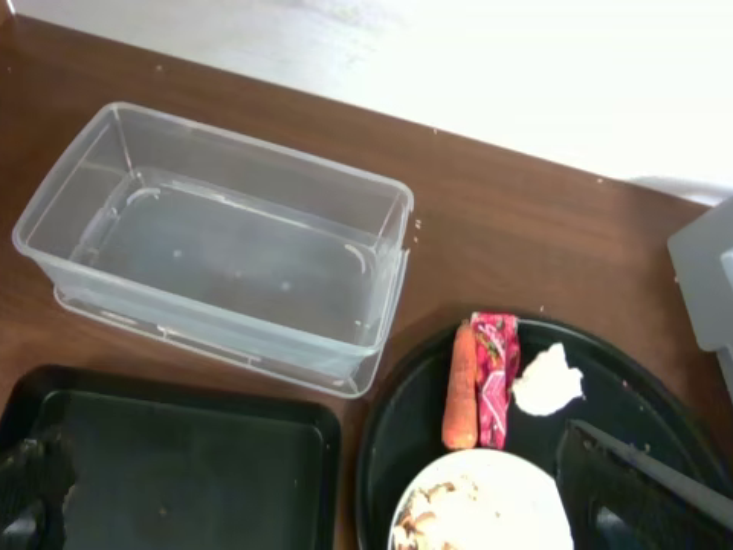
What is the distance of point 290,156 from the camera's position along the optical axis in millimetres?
493

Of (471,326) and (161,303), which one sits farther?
(471,326)

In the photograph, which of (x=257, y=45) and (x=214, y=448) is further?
(x=257, y=45)

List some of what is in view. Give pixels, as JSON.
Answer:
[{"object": "clear tub", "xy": [213, 243]}]

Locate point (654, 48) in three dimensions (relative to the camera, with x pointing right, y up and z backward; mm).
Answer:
(313, 248, -570)

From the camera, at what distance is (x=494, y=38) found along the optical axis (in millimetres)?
584

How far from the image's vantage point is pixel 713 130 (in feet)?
2.11

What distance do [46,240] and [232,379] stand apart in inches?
8.37

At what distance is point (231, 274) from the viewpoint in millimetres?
509

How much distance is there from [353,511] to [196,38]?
597mm

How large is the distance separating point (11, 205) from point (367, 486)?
46.3 cm

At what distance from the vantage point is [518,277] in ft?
1.96

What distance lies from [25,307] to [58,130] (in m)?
0.24

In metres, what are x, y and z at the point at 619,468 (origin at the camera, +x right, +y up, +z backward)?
(0.039, -0.030, -0.081)

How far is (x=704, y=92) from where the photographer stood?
60.3cm

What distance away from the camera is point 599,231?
664 mm

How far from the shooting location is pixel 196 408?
0.43 m

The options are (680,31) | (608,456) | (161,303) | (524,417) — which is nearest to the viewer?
(608,456)
